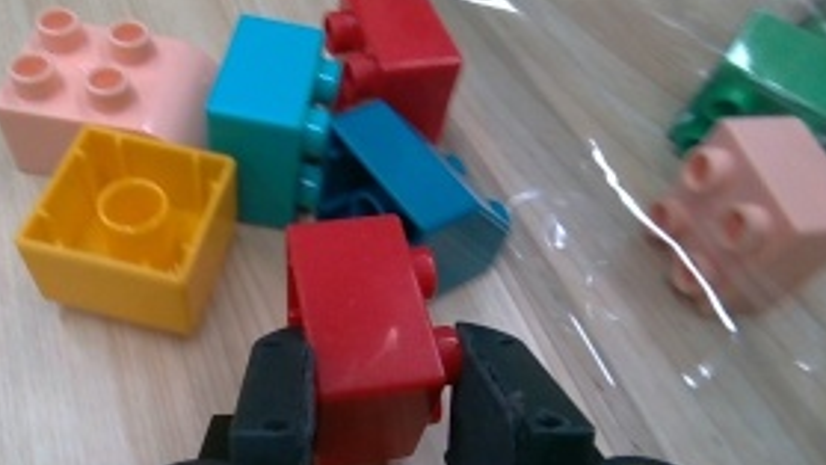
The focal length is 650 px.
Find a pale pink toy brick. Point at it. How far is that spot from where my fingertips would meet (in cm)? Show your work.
Where the fingertips would meet: pixel (381, 370), depth ≈ 11.2 cm
Pale pink toy brick: pixel (765, 214), depth ≈ 12.7 cm
Forward = object depth − fingertip depth = 12.7 − 11.2 = 1.5 cm
Right of the fingertips ≈ 7.7 cm
Down from the fingertips ≈ -3.0 cm
Total distance = √(forward² + right² + down²) = √(1.5² + 7.7² + (-3.0)²) = 8.4 cm
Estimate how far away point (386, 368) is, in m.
0.088
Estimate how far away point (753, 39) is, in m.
0.152
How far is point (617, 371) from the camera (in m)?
0.140
